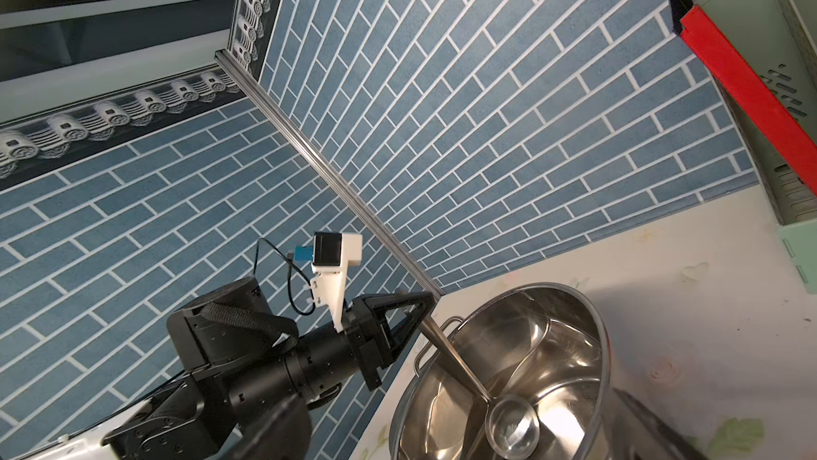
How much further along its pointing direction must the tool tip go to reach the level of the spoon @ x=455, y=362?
Approximately 0.235 meters.
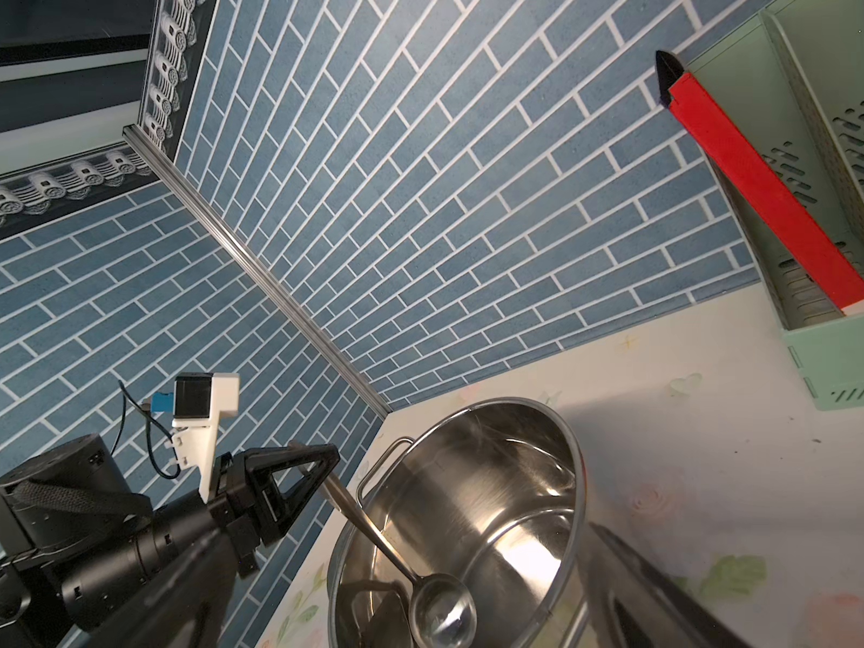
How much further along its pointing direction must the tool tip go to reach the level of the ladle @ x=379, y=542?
Approximately 0.178 meters.
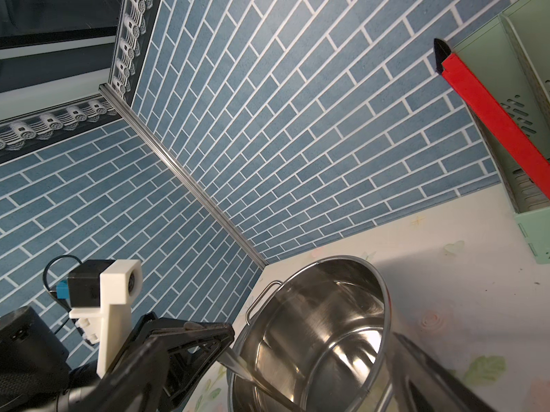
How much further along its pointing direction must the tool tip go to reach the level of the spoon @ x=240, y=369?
Approximately 0.100 meters.
